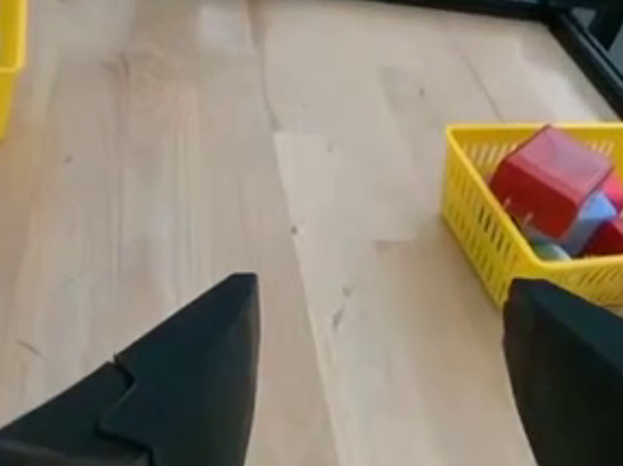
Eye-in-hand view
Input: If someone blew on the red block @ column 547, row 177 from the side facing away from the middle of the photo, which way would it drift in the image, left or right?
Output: left
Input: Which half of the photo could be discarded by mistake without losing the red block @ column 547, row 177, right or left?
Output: left
